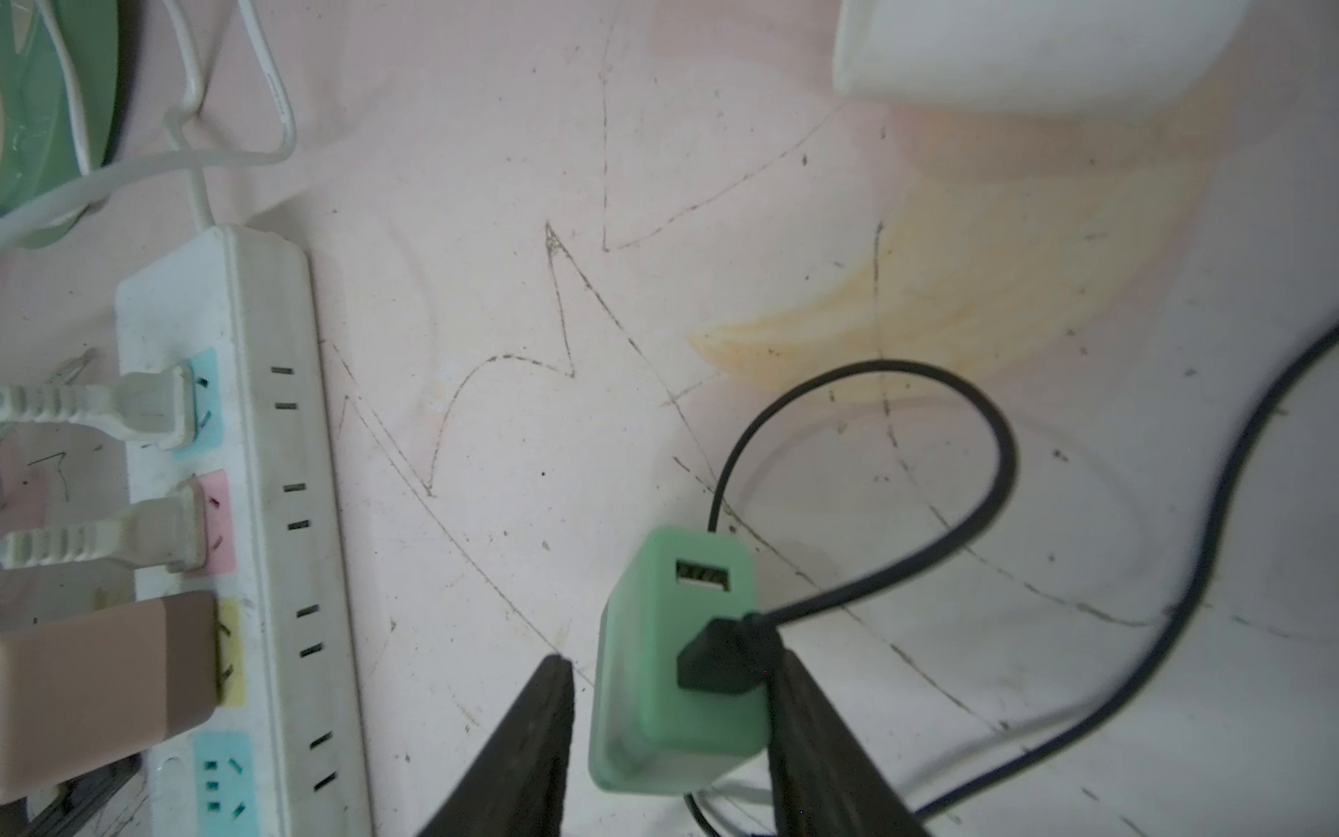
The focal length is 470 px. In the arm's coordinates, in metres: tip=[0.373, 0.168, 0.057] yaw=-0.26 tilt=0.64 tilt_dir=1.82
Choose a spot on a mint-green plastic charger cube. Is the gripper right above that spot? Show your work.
Mint-green plastic charger cube: pixel (644, 651)
Going straight down, the gripper lands at: (665, 680)
Gap right in the image ≈ 0.001 m
Gap up in the image ≈ 0.011 m
Image right, in the arm's axes = (cos(yaw), sin(yaw)) = (cos(-0.26), sin(-0.26)) = (0.966, -0.257)
Image up, in the arm's axes = (-sin(yaw), cos(yaw)) = (0.257, 0.966)
Move = gap right * image right + gap up * image up = 0.001 * (0.966, -0.257) + 0.011 * (0.257, 0.966) = (0.004, 0.010) m
New position = tip + move = (0.373, 0.168) + (0.004, 0.010) = (0.377, 0.178) m
Length of the move = sqrt(0.004^2 + 0.010^2) = 0.011 m
Lined up (within 0.02 m)? 0.011 < 0.02, so yes
